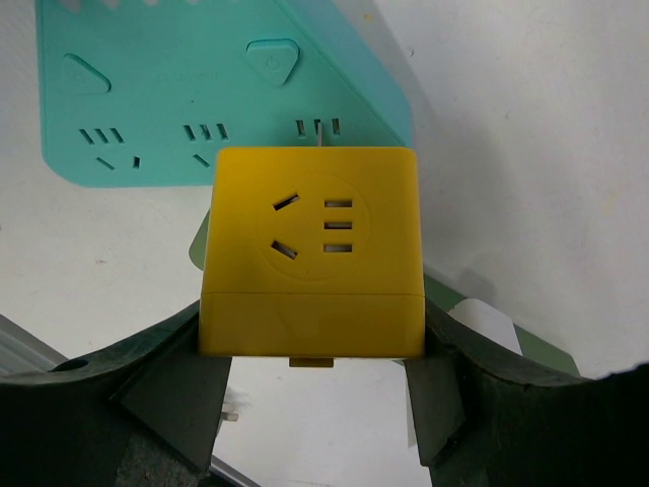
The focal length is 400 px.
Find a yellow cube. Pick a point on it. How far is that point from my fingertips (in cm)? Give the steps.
Where the fingertips would meet: pixel (318, 291), depth ≈ 14.9 cm
Yellow cube: pixel (314, 274), depth ≈ 10.2 cm
Ahead = object depth − fingertip depth = 10.2 − 14.9 = -4.7 cm
Right of the fingertips ≈ 0.1 cm
Down from the fingertips ≈ -1.0 cm
Total distance = √(ahead² + right² + down²) = √((-4.7)² + 0.1² + (-1.0)²) = 4.8 cm
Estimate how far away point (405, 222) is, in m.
0.106
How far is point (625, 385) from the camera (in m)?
0.038
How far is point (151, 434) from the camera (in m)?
0.077
